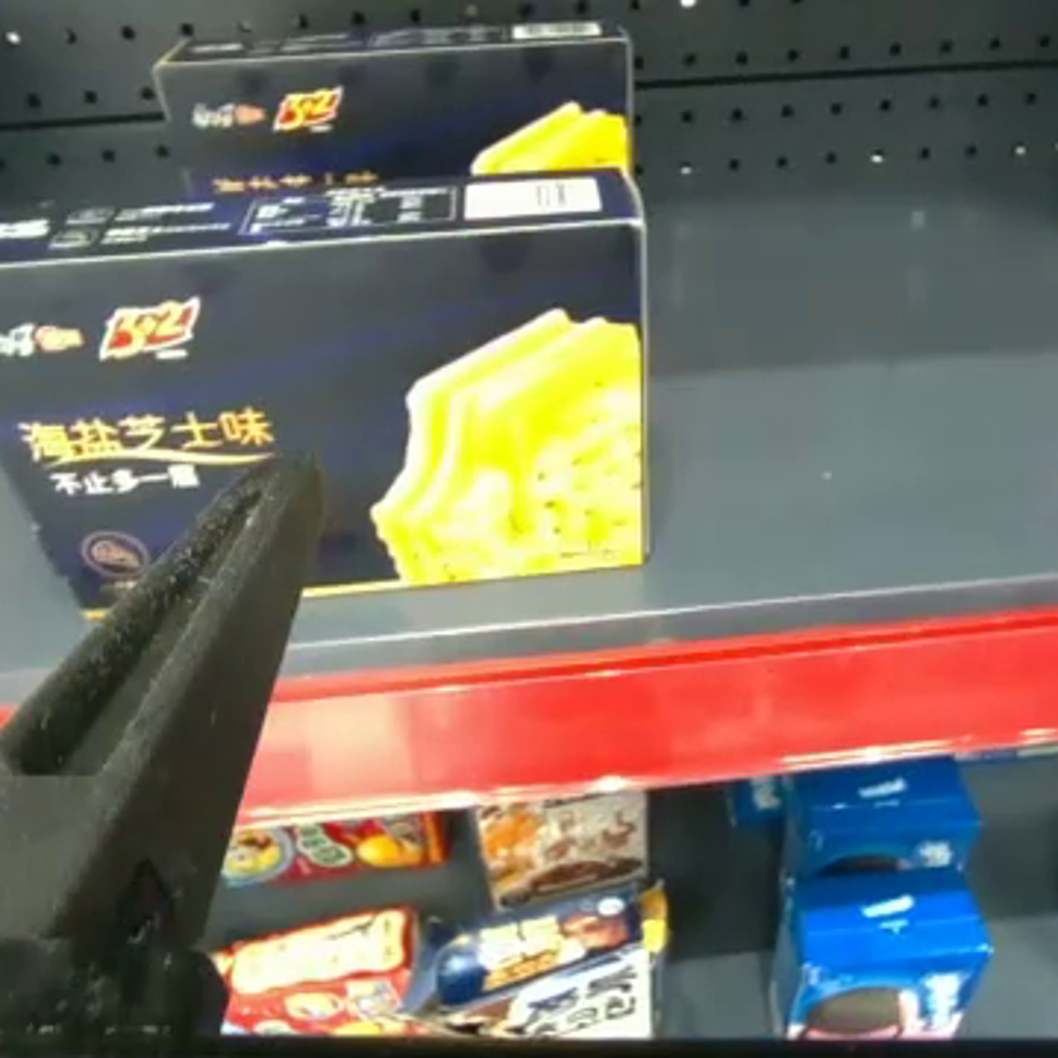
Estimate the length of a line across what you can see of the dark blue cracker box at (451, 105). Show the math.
True span ≈ 16.1 cm
Edges: (168, 119), (629, 97)
Apparent span = sqrt((629 - 168)^2 + (119 - 97)^2) = 462 px
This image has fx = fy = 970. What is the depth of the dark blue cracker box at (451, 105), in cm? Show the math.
Distance from the camera = focal length * true span / apparent span = 970 * 16.1 / 462 = 33.8 cm
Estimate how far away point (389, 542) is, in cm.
26.4
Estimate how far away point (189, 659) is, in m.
0.086
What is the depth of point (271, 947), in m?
0.522
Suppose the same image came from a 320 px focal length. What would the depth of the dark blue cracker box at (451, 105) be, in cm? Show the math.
Distance from the camera = focal length * true span / apparent span = 320 * 16.1 / 462 = 11.2 cm
